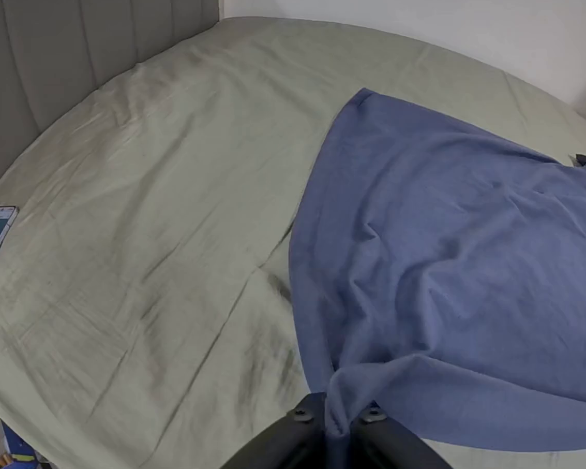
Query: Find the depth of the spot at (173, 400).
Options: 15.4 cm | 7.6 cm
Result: 15.4 cm
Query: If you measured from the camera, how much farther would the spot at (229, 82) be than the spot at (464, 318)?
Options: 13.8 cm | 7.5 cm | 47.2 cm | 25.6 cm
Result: 25.6 cm
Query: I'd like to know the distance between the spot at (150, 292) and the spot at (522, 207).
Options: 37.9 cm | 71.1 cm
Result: 37.9 cm
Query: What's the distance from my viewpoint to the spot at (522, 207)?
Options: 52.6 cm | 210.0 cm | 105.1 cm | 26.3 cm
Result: 26.3 cm
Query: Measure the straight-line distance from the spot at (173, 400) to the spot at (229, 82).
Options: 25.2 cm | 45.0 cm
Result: 45.0 cm
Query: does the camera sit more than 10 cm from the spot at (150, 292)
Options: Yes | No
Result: Yes
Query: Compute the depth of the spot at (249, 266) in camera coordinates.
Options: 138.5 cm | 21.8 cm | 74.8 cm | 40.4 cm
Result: 21.8 cm
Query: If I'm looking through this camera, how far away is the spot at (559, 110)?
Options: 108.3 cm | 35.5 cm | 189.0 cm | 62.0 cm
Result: 62.0 cm
